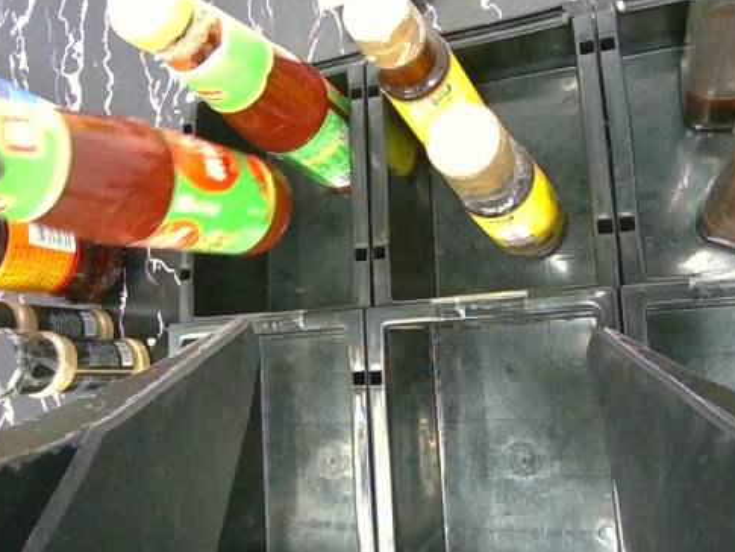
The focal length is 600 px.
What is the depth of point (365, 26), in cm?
23.7
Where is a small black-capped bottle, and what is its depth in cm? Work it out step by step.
Pixel: (38, 366)
Edges: (59, 335), (59, 393)
Size in pixels = 393 − 335 = 58 px
Physical size ≈ 3.5 cm
Depth = focal length × physical size / size in pixels = 600 × 3.5 / 58 = 36.2 cm
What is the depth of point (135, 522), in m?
0.091
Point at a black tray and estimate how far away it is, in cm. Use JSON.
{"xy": [532, 70], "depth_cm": 36.6}
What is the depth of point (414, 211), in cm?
34.6
